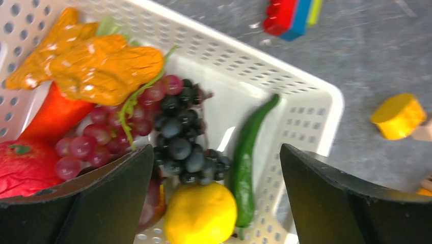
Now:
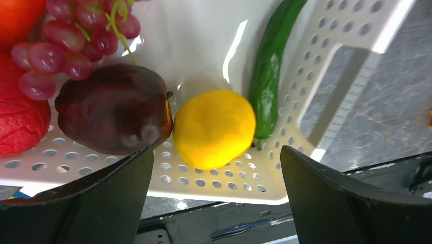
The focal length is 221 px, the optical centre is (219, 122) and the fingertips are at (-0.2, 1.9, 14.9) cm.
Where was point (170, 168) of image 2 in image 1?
out of view
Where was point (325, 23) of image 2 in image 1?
[288, 134]
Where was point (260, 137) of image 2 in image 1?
[241, 226]
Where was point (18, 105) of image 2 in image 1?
[49, 184]
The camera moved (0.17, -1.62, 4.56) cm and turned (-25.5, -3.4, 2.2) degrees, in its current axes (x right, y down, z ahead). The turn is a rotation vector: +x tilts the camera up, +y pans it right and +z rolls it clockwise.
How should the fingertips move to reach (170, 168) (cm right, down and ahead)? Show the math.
In image 1: out of view, so can't triangulate
Depth by eye ~ 18.9 cm
Right of the camera = (x - centre x) * depth / focal length = (170 - 219) * 18.9 / 221 = -4.2 cm
Down from the camera = (y - centre y) * depth / focal length = (168 - 122) * 18.9 / 221 = 3.9 cm
Offset = (right, down, depth) - fingertips = (-4.2, 3.9, 18.9) - (-0.2, 1.9, 14.9) = (-4.0, 2.0, 4.0) cm
Would closing now pinch that exact spot? no
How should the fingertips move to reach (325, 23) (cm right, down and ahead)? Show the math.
In image 1: (288, 134)
Lens distortion: small, but there's too little parallax to triangulate reliably
Depth by eye ~ 18.2 cm
Right of the camera ~ 8.8 cm
Down from the camera ~ -8.3 cm
Offset = (right, down, depth) - fingertips = (8.8, -8.3, 18.2) - (-0.2, 1.9, 14.9) = (9.0, -10.2, 3.3) cm
Would closing now pinch that exact spot? no
